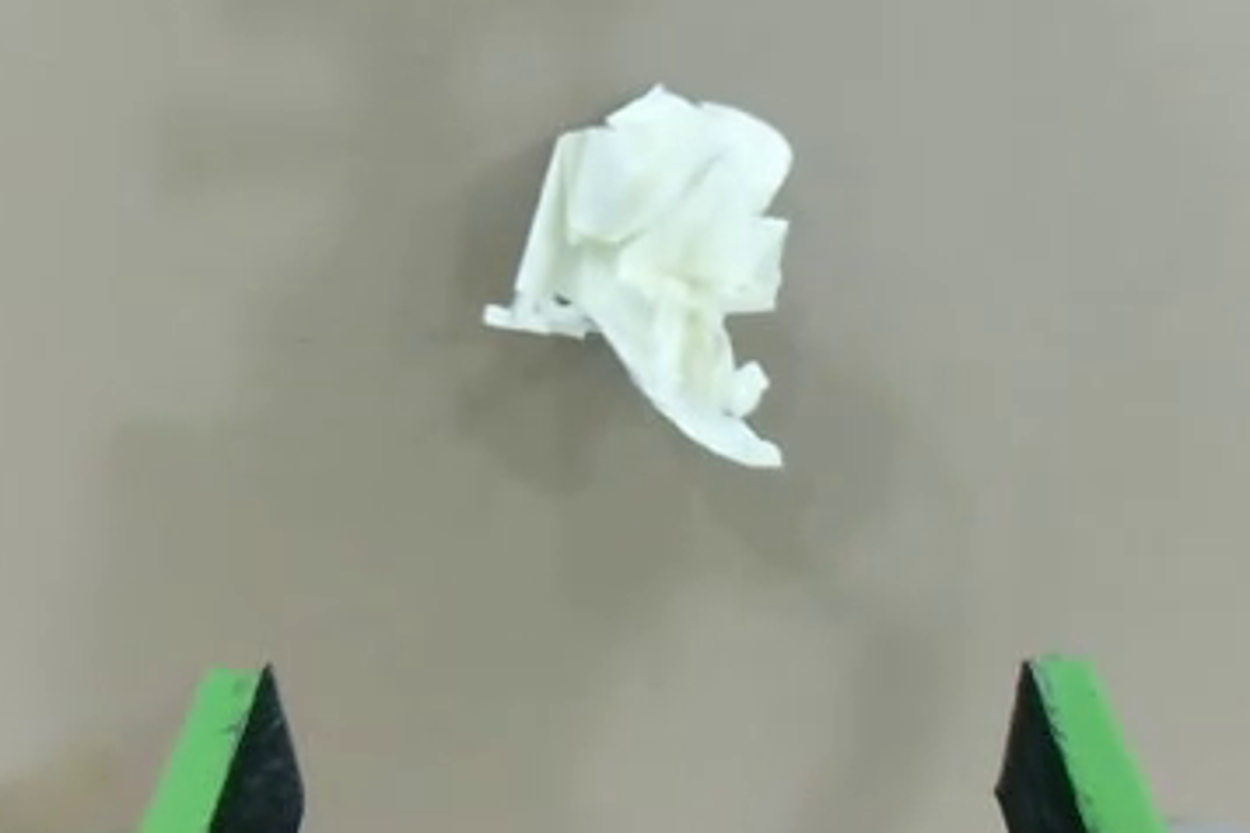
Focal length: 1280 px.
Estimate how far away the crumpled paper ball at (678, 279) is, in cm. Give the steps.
Actual size ≈ 5.5 cm
Endpoints: (634, 382), (748, 118)
Size in the image = √((748 - 634)² + (382 - 118)²) = 288 px
Distance from the camera = focal length × actual size / size in the image = 1280 × 5.5 / 288 = 24.4 cm
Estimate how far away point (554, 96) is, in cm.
24.6
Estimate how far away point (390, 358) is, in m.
0.248
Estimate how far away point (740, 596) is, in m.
0.266
